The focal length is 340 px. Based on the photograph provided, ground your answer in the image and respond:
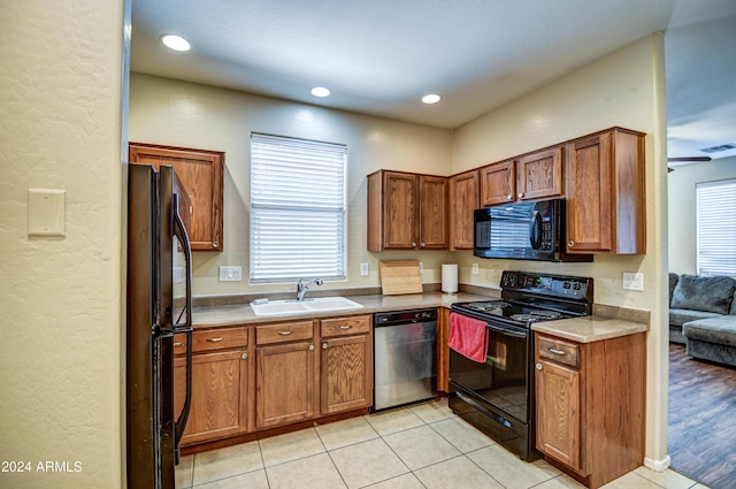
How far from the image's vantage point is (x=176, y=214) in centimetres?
132

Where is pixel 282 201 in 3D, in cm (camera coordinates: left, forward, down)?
(79, 319, -39)

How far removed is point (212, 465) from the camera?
2223mm

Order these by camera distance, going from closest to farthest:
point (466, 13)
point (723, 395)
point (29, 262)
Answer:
point (29, 262), point (466, 13), point (723, 395)

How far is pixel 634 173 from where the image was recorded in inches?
86.9

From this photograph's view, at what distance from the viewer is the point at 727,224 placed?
4.94m

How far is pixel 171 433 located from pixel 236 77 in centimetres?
254

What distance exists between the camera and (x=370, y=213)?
137 inches

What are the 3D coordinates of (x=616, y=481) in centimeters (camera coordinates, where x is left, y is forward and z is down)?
(-148, 205, 141)

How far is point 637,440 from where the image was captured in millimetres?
2186

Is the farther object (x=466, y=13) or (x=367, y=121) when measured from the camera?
(x=367, y=121)

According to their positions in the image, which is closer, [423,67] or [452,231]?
[423,67]

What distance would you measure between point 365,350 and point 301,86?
226 cm

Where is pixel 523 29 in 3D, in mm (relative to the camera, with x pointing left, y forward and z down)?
(-978, 2160, -1350)

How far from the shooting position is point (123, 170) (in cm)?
109

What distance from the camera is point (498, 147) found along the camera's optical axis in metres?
3.39

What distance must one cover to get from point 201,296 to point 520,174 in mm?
2801

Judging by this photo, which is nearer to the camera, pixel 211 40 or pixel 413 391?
pixel 211 40

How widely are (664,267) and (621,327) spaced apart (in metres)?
0.48

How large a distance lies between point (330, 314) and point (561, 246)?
1.76 metres

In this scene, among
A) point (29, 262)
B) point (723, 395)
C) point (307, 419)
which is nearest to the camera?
point (29, 262)

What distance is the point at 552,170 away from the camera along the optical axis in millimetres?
2533

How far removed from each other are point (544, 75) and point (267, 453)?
11.5ft
